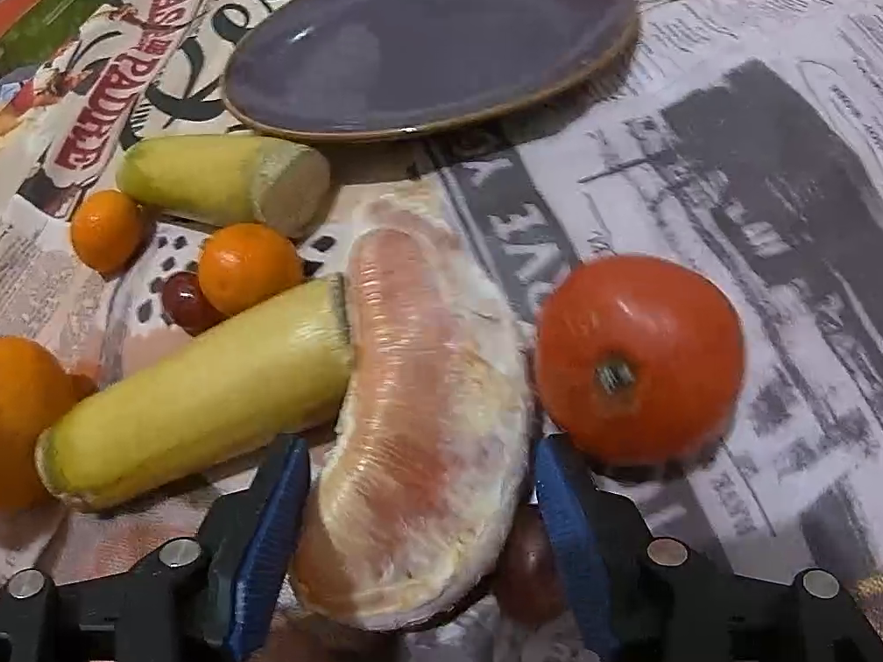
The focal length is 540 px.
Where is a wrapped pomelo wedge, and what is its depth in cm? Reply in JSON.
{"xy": [428, 440], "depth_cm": 11.1}
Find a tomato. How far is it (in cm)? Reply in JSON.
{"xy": [639, 355], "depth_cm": 9.9}
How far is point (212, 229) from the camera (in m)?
0.21
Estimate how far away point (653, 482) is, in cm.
11.8
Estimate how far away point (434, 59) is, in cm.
22.2
